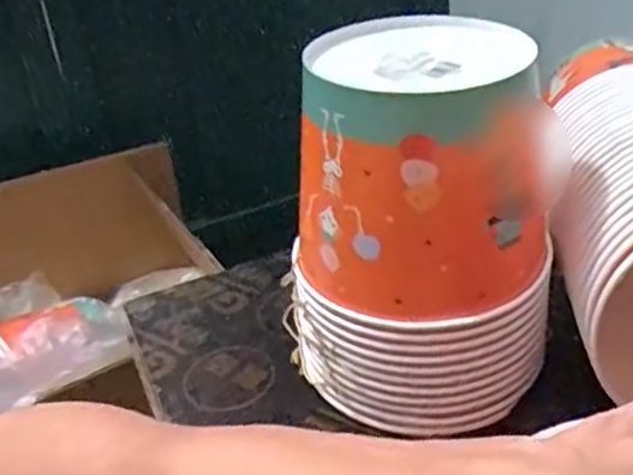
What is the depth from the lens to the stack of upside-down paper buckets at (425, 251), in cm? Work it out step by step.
Opposite edges: (442, 16), (415, 436)
Physical size across the line of sight ≈ 25.9 cm
Size in pixels = √((442 − 415)² + (436 − 16)²) = 421 px
Focal length ≈ 720 px
Depth = focal length × physical size / size in pixels = 720 × 25.9 / 421 = 44.3 cm
